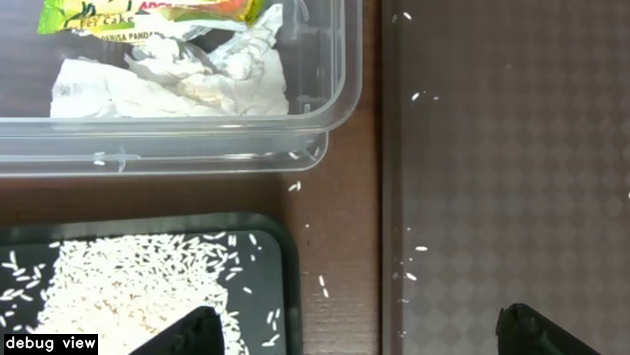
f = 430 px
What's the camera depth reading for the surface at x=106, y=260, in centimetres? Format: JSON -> {"value_cm": 25.3}
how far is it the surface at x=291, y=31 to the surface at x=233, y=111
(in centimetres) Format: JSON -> {"value_cm": 7.5}
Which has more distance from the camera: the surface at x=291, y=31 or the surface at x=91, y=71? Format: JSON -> {"value": "surface at x=291, y=31"}
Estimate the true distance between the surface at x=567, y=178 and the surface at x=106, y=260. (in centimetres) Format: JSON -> {"value_cm": 29.0}
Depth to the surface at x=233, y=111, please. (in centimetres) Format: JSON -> {"value_cm": 23.2}
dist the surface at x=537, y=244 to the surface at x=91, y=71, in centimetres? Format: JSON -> {"value_cm": 27.0}
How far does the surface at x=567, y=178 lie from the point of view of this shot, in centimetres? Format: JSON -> {"value_cm": 27.0}
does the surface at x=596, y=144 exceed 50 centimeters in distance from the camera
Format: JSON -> {"value": false}
